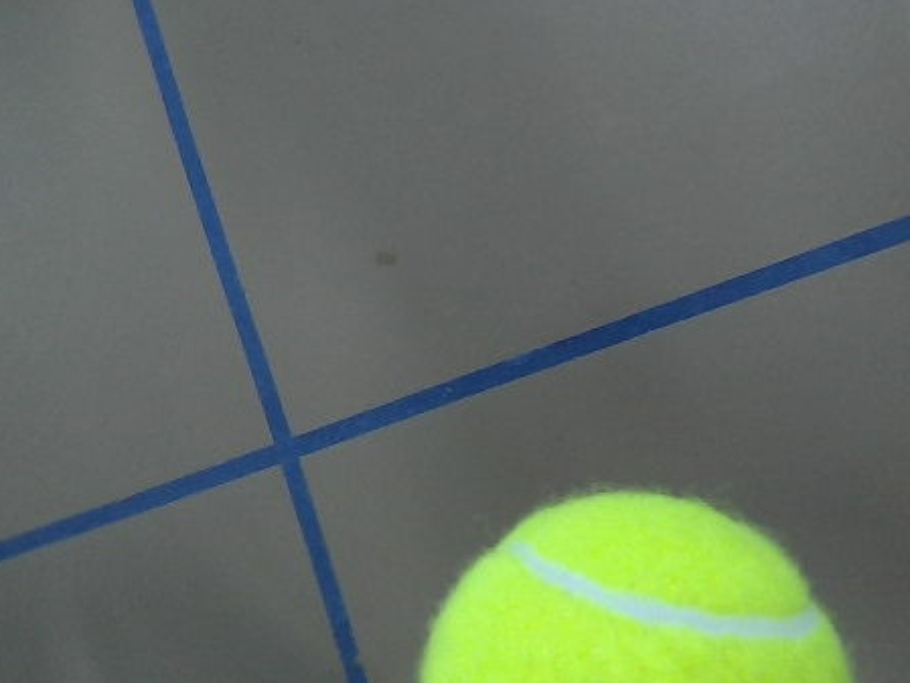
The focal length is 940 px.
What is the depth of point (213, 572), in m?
0.46
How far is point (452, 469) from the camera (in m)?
0.43
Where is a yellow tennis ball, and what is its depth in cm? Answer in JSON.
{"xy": [631, 623], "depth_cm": 12.0}
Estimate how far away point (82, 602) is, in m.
0.47
